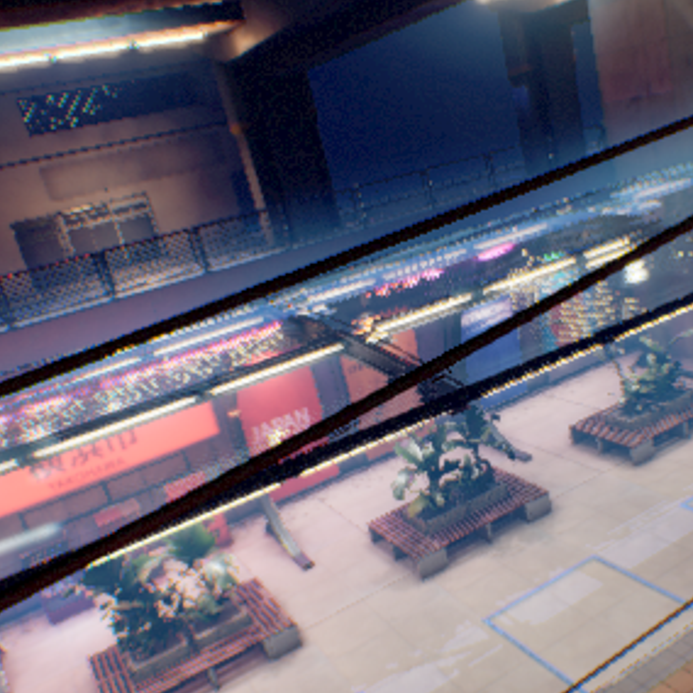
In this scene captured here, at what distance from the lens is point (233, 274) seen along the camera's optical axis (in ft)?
73.1

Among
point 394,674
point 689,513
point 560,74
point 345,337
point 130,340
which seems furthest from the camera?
point 560,74

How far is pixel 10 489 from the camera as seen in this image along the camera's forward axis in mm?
20343

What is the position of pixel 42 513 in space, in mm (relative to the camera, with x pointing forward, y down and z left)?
(20995, 4392, 7631)

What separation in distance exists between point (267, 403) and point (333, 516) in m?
3.76

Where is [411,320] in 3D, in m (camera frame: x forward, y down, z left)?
(12.69, -0.37, -1.12)

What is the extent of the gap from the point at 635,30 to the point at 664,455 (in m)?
13.8

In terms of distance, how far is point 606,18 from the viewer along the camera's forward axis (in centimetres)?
2579

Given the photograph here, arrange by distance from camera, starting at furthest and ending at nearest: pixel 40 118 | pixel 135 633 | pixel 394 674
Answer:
pixel 40 118, pixel 135 633, pixel 394 674

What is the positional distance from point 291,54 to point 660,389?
54.1ft

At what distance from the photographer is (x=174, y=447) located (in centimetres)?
2188

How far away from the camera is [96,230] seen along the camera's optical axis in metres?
42.7

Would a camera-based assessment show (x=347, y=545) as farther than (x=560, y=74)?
No

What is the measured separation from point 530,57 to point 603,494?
24426mm

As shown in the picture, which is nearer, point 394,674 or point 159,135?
point 394,674

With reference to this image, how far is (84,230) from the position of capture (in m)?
42.5

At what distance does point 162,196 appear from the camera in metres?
41.7

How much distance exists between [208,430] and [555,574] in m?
10.5

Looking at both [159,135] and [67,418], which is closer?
[67,418]

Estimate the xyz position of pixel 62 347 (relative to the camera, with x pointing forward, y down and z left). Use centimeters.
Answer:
(2075, 14, 695)

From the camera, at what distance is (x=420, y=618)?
16267mm

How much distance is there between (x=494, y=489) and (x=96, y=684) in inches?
394

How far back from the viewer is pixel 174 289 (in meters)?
21.7
